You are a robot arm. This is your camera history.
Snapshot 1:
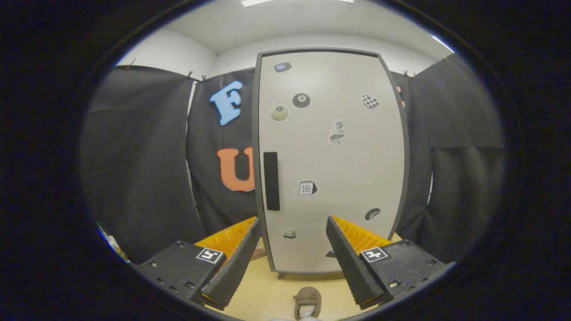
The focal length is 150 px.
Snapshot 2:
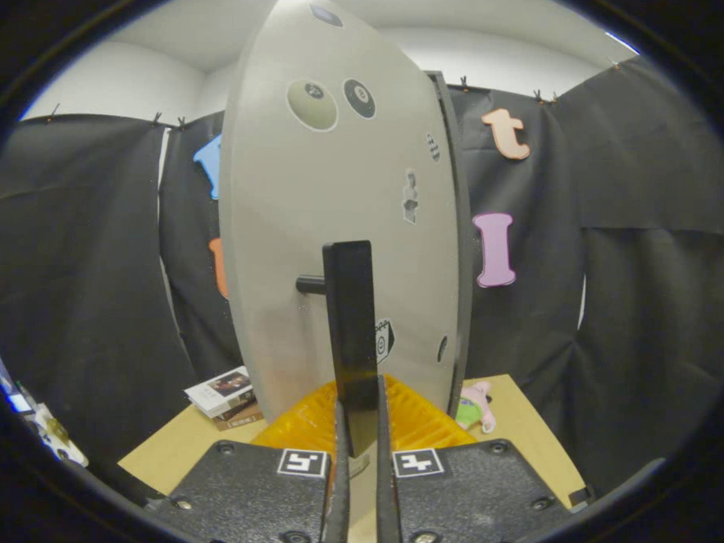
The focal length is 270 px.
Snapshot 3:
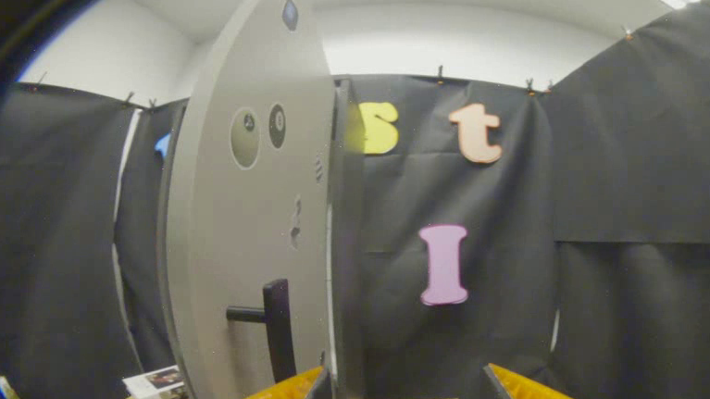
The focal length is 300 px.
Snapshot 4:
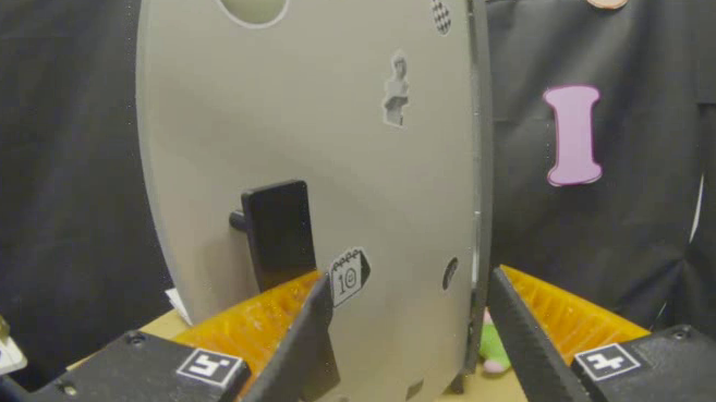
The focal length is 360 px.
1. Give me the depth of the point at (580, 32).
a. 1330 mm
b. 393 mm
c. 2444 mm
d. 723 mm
d
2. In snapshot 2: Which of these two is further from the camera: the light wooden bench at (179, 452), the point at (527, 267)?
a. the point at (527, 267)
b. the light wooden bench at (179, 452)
a
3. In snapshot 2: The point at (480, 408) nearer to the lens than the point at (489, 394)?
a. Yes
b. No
a
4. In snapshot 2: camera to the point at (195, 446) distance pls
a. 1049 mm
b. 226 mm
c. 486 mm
c
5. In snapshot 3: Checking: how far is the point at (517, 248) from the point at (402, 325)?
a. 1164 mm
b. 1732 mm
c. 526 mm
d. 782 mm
c
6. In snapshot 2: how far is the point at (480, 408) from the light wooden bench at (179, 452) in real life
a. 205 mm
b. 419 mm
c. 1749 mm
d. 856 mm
d
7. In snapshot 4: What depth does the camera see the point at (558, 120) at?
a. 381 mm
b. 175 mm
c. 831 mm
c
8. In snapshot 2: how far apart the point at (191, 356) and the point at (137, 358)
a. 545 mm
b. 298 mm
b
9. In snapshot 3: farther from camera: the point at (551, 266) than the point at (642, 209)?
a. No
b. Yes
b
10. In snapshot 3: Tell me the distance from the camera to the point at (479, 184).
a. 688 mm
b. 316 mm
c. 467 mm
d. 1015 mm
d
